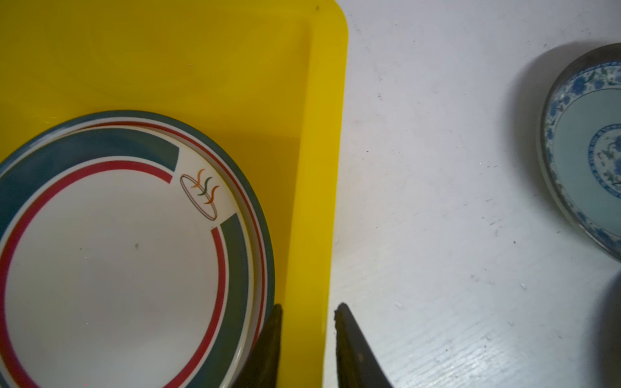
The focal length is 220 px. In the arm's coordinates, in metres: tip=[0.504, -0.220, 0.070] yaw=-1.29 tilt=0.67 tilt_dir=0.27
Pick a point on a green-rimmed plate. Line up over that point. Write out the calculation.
Green-rimmed plate: pixel (136, 263)
Going straight down, the gripper lands at: (309, 313)
Gap right in the image ~ -0.113 m
Gap up in the image ~ 0.016 m
Image right, in the arm's axes = (cos(yaw), sin(yaw)) = (cos(-1.29), sin(-1.29)) = (0.277, -0.961)
Image up, in the arm's axes = (-sin(yaw), cos(yaw)) = (0.961, 0.277)
Move = gap right * image right + gap up * image up = -0.113 * (0.277, -0.961) + 0.016 * (0.961, 0.277) = (-0.016, 0.113) m
Target = tip + move = (0.504, -0.220) + (-0.016, 0.113) = (0.488, -0.107) m
Distance to move = sqrt((-0.016)**2 + 0.113**2) = 0.114 m
Lined up before moving (within 0.02 m)? 0.114 >= 0.02, so no
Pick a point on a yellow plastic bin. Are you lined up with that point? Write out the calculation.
Yellow plastic bin: pixel (236, 66)
Going straight down, the gripper lands at: (309, 313)
Gap right in the image ~ -0.039 m
Gap up in the image ~ 0.116 m
Image right, in the arm's axes = (cos(yaw), sin(yaw)) = (cos(-1.29), sin(-1.29)) = (0.277, -0.961)
Image up, in the arm's axes = (-sin(yaw), cos(yaw)) = (0.961, 0.277)
Move = gap right * image right + gap up * image up = -0.039 * (0.277, -0.961) + 0.116 * (0.961, 0.277) = (0.101, 0.070) m
Target = tip + move = (0.504, -0.220) + (0.101, 0.070) = (0.605, -0.150) m
Distance to move = sqrt(0.101**2 + 0.070**2) = 0.123 m
Lined up (within 0.02 m)? 0.123 >= 0.02, so no
